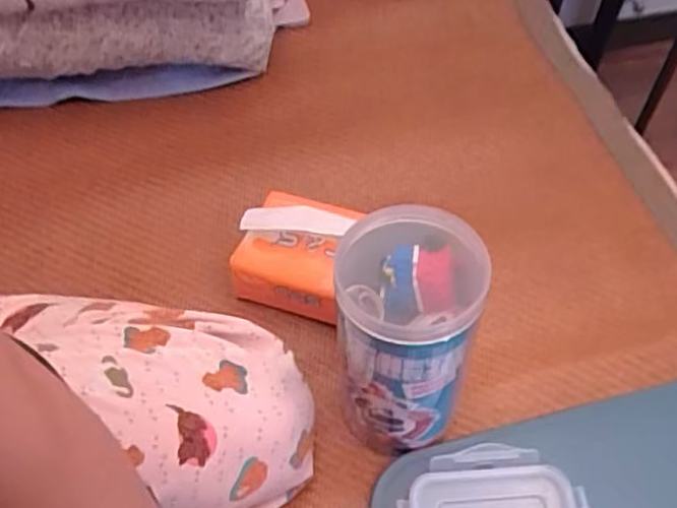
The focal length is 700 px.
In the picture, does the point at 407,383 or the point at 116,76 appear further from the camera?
the point at 116,76

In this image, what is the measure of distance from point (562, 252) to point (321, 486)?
32.5cm

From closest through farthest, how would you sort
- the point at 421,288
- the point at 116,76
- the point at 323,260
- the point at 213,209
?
1. the point at 421,288
2. the point at 323,260
3. the point at 213,209
4. the point at 116,76

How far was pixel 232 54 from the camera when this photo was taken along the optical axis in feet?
2.582

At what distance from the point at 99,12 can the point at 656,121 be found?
45.79 inches

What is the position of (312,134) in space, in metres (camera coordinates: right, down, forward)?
(-0.028, -0.130, 0.765)

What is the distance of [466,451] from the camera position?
21.17 inches

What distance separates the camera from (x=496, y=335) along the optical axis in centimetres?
63.1

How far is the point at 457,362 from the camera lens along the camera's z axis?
1.546 feet

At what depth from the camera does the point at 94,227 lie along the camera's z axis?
707mm

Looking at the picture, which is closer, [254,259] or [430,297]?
[430,297]

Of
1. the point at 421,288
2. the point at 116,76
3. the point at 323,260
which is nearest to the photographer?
the point at 421,288

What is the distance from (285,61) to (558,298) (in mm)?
435

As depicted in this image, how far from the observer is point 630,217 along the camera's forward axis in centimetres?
72.2

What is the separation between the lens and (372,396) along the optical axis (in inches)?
19.73

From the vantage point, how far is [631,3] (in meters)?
1.608

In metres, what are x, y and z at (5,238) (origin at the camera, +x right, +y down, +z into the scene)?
(-0.330, -0.016, 0.697)

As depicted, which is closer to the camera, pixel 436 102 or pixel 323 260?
pixel 323 260

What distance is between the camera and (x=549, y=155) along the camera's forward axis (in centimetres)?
77.5

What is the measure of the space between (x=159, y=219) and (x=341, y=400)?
266 mm

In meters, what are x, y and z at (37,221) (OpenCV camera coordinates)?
(-0.305, -0.032, 0.711)

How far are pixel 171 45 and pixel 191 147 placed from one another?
119 millimetres

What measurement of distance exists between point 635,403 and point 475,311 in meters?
0.243
